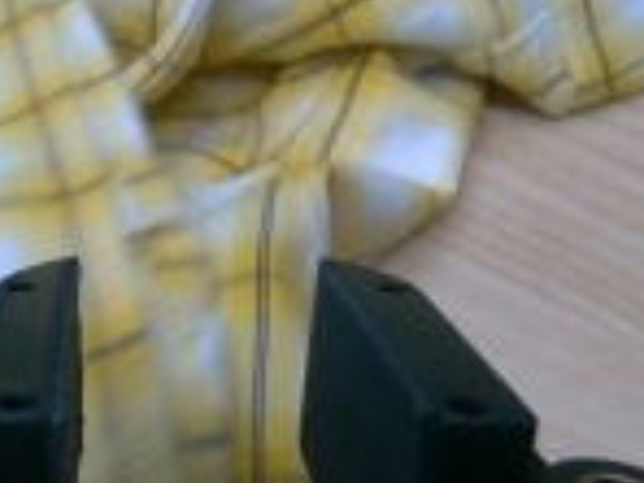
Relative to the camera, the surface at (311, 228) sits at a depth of 0.17 metres.
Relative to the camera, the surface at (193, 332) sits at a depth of 0.15 metres.
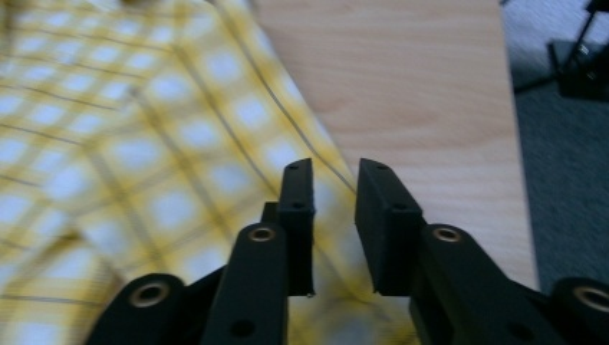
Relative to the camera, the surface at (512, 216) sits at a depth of 0.14 metres.
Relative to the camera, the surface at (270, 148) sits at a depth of 0.17 metres.
